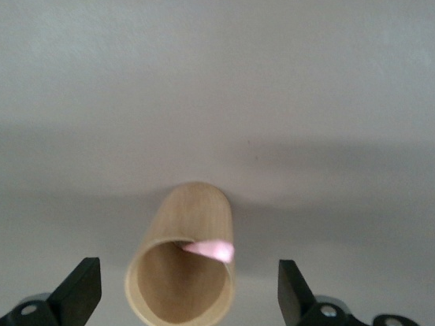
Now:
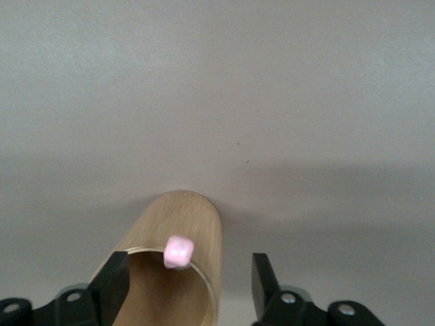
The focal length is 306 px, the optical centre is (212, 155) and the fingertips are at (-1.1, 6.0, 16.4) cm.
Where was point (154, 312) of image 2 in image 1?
[176, 287]
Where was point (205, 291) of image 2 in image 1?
[220, 273]
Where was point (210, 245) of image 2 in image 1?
[226, 234]
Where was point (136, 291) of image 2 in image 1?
[160, 269]
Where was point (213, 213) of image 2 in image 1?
[226, 202]
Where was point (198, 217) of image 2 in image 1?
[215, 209]
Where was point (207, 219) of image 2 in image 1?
[222, 209]
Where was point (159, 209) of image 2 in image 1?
[180, 200]
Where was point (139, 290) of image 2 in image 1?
[162, 268]
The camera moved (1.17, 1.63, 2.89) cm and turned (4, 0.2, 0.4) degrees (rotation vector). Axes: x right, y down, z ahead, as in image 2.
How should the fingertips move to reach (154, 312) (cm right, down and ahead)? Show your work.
Same point in image 1: (176, 287)
Lens distortion: small
Without the rotation = (176, 287) rotated by (-4, -0.2, -0.4) degrees = (175, 313)
Disparity in x = 175 - 154 = 21 px
Pixels from centre = 175 - 212 = -37 px
Depth = (focal length * move right - pixels from centre * move ahead) / disparity = (306 * 1.17 - (-37) * 2.89) / 21 = (358.02 - (-106.93)) / 21 = 464.95 / 21 = 22.1 cm
Right of the camera = (x - centre x) * depth / focal length = (154 - 212) * 22.1 / 306 = -4.2 cm
Down from the camera = (y - centre y) * depth / focal length = (312 - 155) * 22.1 / 306 = 11.3 cm
From the fingertips = (right, down, depth) - fingertips = (-4.2, 11.3, 22.1) - (-1.1, 6.0, 16.4) = (-3.1, 5.3, 5.7) cm
Would the fingertips close on that exact spot? no
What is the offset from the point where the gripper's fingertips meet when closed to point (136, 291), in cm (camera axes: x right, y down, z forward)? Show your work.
Same point in image 1: (160, 269)
Lens distortion: small
Without the rotation = (160, 269) rotated by (-4, -0.2, -0.4) degrees = (158, 294)
Disparity in x = 158 - 136 = 22 px
Pixels from centre = 158 - 212 = -54 px
Depth = (focal length * move right - pixels from centre * move ahead) / disparity = (306 * 1.17 - (-54) * 2.89) / 22 = (358.02 - (-156.06)) / 22 = 514.08 / 22 = 23.4 cm
Right of the camera = (x - centre x) * depth / focal length = (136 - 212) * 23.4 / 306 = -5.8 cm
Down from the camera = (y - centre y) * depth / focal length = (291 - 155) * 23.4 / 306 = 10.4 cm
From the fingertips = (right, down, depth) - fingertips = (-5.8, 10.4, 23.4) - (-1.1, 6.0, 16.4) = (-4.7, 4.4, 7.0) cm
Would the fingertips close on that exact spot? no
